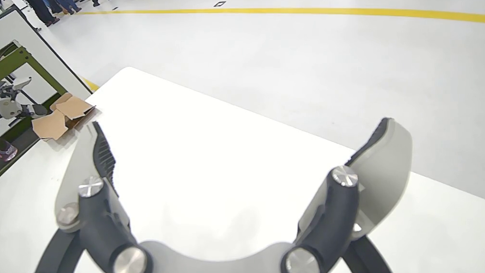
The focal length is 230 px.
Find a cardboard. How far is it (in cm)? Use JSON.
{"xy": [71, 110], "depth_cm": 59.1}
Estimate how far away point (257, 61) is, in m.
1.641
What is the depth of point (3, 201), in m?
0.496
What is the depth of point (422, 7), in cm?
146.3
